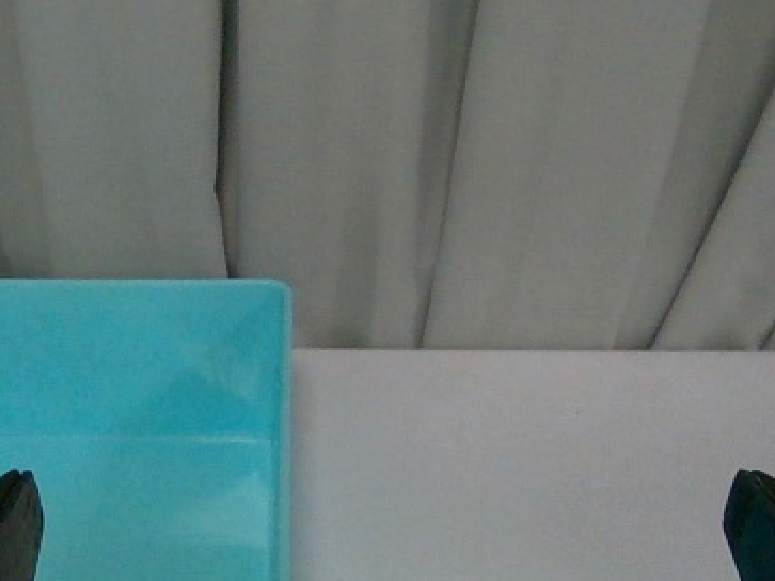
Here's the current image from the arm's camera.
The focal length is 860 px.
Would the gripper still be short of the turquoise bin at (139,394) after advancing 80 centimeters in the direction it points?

Nope

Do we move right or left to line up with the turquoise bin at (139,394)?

Left, I think.

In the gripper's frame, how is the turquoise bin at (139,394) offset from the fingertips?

Go 9.4 centimeters to the left, 21.3 centimeters down and 30.6 centimeters forward.

